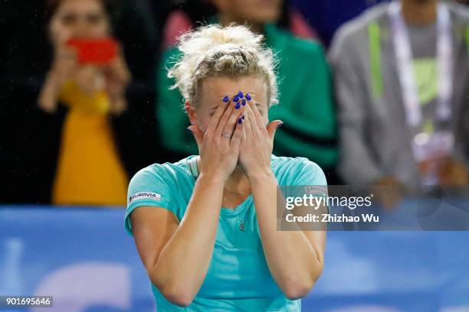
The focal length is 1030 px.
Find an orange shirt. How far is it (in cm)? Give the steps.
Pixel: (89, 154)
Opposite edges: (73, 83), (93, 204)
Size in the image = sqrt((93 - 73)**2 + (204 - 83)**2) = 123 px
Real size ~ 32.8 cm
Depth = focal length * real size / size in the image = 1030 * 32.8 / 123 = 274.7 cm
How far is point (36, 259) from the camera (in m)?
2.52
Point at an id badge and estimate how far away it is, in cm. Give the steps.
Pixel: (432, 153)
Opposite edges: (424, 184), (437, 131)
Size in the image = sqrt((437 - 424)**2 + (184 - 131)**2) = 55 px
Real size ~ 14.5 cm
Depth = focal length * real size / size in the image = 1030 * 14.5 / 55 = 271.5 cm
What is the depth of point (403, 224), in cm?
251.4
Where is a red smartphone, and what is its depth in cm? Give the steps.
Pixel: (94, 50)
Opposite edges: (67, 44), (116, 52)
Size in the image = sqrt((116 - 67)**2 + (52 - 44)**2) = 50 px
Real size ~ 13.4 cm
Depth = focal length * real size / size in the image = 1030 * 13.4 / 50 = 276.0 cm
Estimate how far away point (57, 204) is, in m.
2.71
